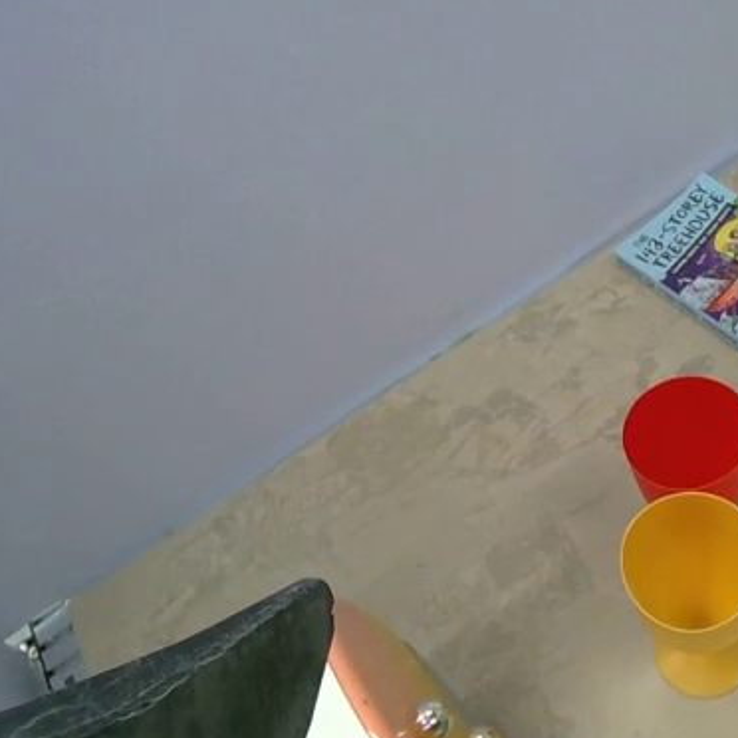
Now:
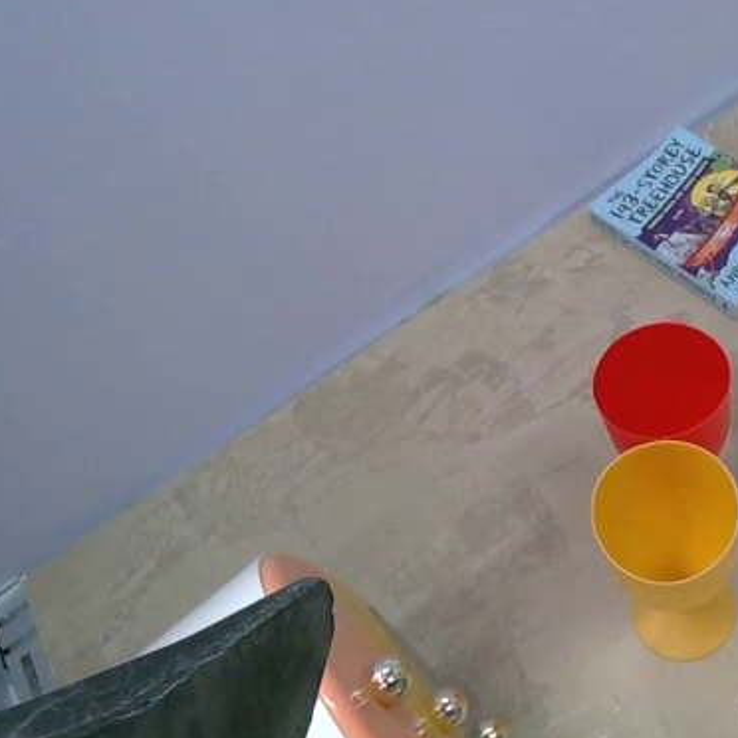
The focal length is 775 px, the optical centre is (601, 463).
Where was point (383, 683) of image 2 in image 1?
[427, 725]
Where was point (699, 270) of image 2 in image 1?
[721, 315]
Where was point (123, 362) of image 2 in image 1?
[170, 398]
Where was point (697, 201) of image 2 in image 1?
[720, 246]
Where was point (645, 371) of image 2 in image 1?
[672, 422]
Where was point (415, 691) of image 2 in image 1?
[455, 732]
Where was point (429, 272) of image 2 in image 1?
[460, 312]
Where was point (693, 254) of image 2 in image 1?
[716, 299]
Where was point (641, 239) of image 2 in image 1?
[666, 282]
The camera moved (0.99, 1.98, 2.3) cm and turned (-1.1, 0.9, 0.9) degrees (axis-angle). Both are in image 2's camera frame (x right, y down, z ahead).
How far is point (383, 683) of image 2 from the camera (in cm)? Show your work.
Match in image 1: (427, 725)
Lens distortion: small
Without the rotation = (427, 725) rotated by (1.1, -0.9, -0.9) degrees = (419, 712)
Shift in x = 419 - 383 = 36 px
Pixels from centre = 419 - 601 = -182 px
Depth = (focal length · move right - pixels from centre · move ahead) / shift = (775 · 0.99 - (-182) · 2.3) / 36 = (767.25 - (-418.6)) / 36 = 1185.85 / 36 = 32.9 cm
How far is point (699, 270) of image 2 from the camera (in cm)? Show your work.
Match in image 1: (721, 315)
Lens distortion: small
Without the rotation = (721, 315) rotated by (1.1, -0.9, -0.9) degrees = (707, 298)
Shift in y = 298 - 270 = 28 px
Pixels from centre = 298 - 463 = -165 px
Depth = (focal length · move down - pixels from centre · move ahead) / shift = (775 · 1.98 - (-165) · 2.3) / 28 = (1534.5 - (-379.5)) / 28 = 1914 / 28 = 68.4 cm
